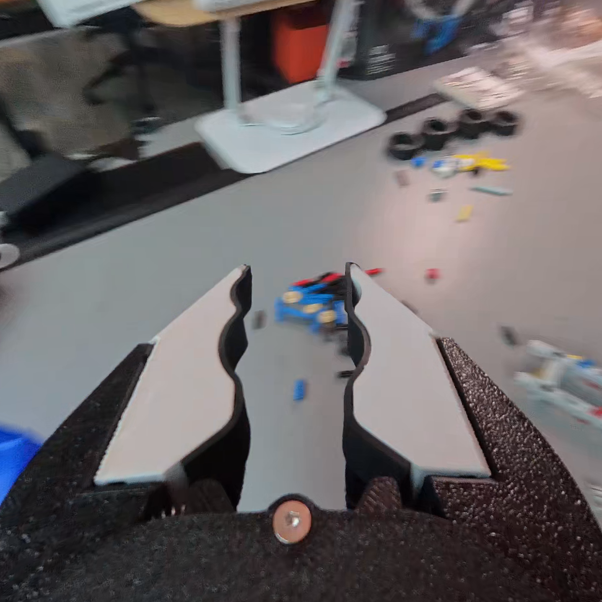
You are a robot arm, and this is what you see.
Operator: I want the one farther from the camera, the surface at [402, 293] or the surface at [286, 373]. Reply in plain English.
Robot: Between the surface at [402, 293] and the surface at [286, 373], the more distant from the lens is the surface at [402, 293].
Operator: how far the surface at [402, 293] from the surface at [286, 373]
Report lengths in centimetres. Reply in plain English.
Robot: distance from the surface at [402, 293] to the surface at [286, 373] is roughly 13.0 cm
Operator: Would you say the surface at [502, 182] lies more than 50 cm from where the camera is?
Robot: No.
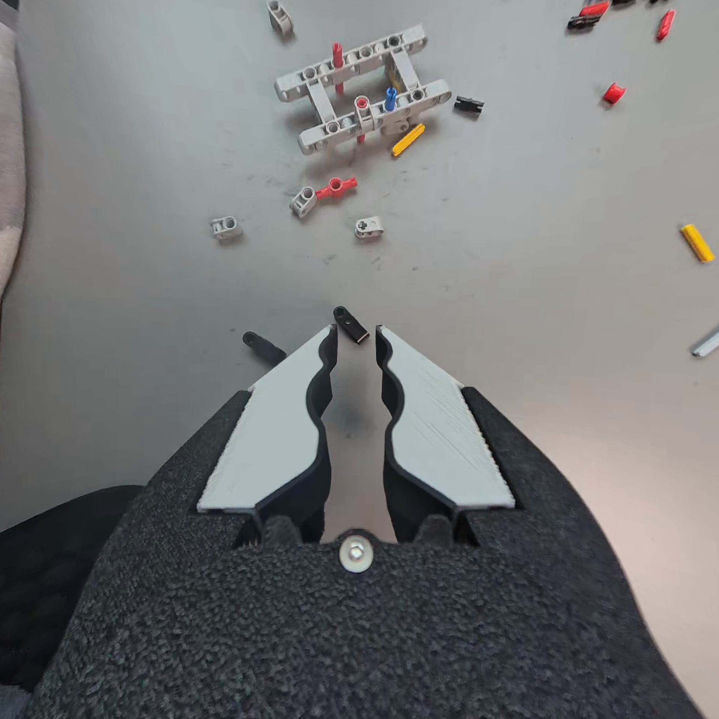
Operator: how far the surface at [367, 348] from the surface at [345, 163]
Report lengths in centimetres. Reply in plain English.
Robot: distance from the surface at [367, 348] to the surface at [345, 163] is roughly 10.7 cm
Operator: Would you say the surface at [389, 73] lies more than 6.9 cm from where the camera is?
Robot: Yes.
